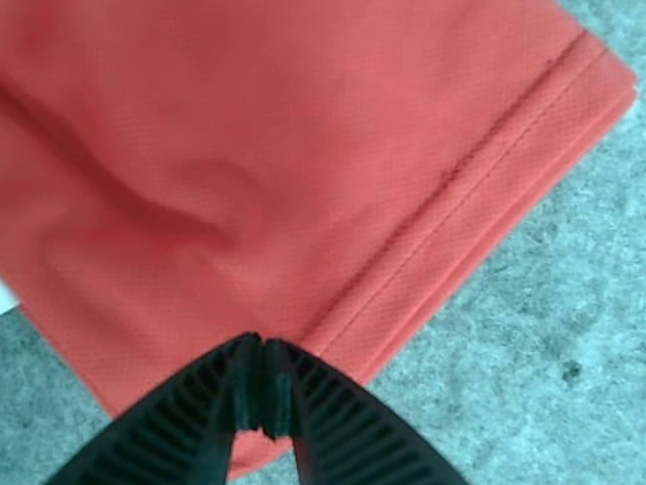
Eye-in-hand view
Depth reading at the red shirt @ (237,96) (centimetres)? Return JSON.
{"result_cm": 16.0}
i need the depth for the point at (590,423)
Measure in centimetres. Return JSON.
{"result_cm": 17.1}
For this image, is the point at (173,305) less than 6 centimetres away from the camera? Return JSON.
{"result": false}
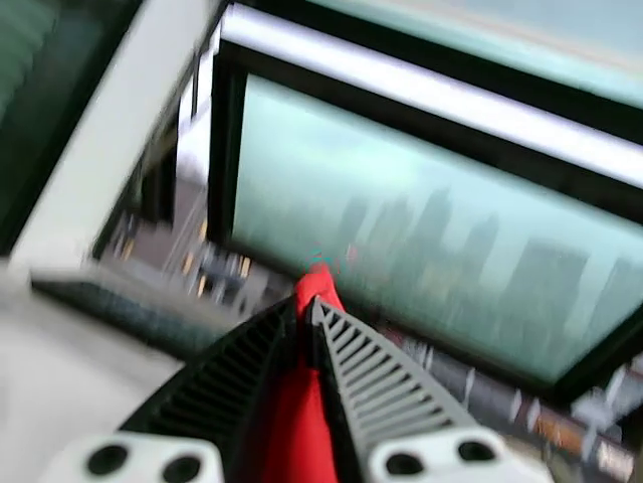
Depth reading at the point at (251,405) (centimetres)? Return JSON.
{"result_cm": 9.1}
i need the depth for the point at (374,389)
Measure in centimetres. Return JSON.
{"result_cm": 9.2}
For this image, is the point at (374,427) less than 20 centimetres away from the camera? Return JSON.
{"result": true}
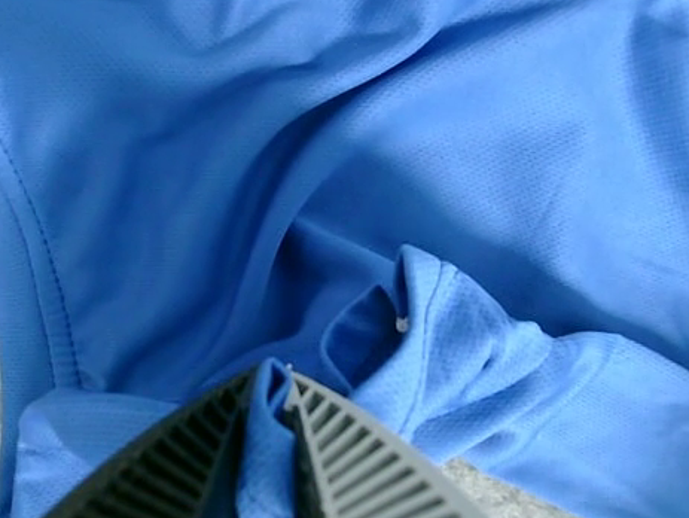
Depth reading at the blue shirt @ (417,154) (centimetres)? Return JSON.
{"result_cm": 19.1}
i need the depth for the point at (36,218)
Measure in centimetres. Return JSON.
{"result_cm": 18.5}
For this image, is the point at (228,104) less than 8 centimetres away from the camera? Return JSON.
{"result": false}
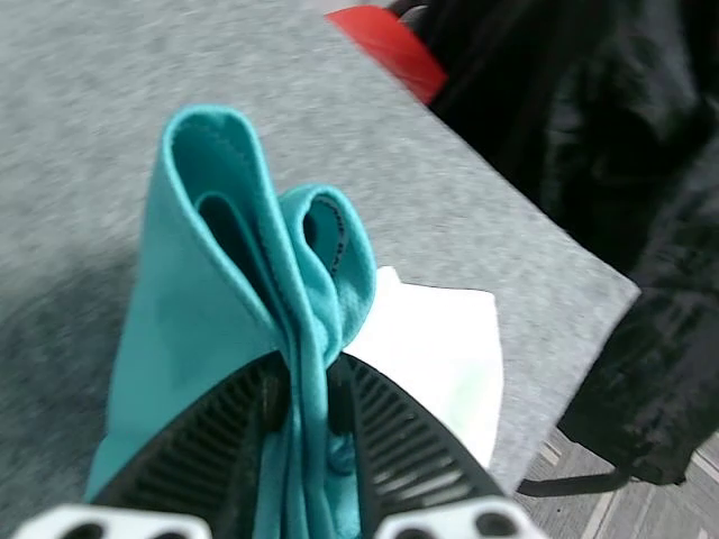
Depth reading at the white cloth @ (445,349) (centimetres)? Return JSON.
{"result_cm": 33.5}
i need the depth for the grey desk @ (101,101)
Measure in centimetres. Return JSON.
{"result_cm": 33.3}
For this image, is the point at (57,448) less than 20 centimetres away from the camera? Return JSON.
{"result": false}
